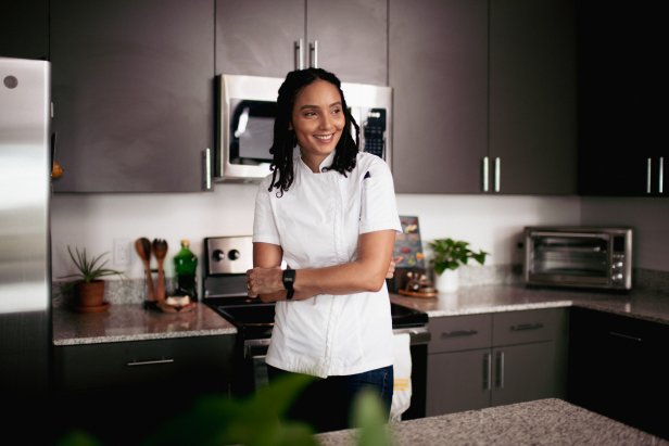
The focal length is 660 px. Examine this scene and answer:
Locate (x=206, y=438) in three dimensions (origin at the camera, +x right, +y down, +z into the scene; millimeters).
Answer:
(-79, 133, 408)

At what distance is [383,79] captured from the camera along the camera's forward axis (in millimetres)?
3010

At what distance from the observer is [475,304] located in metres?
2.94

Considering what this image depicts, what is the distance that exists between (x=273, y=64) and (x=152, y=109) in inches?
21.2

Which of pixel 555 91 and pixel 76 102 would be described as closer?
pixel 76 102

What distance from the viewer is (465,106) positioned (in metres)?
3.19

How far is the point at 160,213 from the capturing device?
2.98 m

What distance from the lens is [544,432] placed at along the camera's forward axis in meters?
1.23

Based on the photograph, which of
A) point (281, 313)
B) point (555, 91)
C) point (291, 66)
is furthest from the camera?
point (555, 91)

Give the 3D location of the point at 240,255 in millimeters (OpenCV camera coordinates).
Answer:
(-427, 148, 3016)

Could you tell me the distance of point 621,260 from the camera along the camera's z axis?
3.20 m

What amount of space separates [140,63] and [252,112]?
1.54ft

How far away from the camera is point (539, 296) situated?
3184 mm

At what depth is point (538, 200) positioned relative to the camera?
12.5ft

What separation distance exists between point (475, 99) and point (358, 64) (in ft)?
2.08

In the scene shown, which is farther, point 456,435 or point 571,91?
point 571,91

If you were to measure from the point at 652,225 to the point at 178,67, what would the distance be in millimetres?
2482

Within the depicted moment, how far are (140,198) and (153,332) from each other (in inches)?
33.2

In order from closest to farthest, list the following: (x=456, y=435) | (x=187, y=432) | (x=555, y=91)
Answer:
(x=187, y=432) < (x=456, y=435) < (x=555, y=91)

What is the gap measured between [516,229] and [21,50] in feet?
8.67

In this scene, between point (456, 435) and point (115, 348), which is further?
point (115, 348)

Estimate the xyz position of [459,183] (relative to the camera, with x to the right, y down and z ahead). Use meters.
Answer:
(0.60, -0.19, 3.19)

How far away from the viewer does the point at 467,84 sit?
319 cm
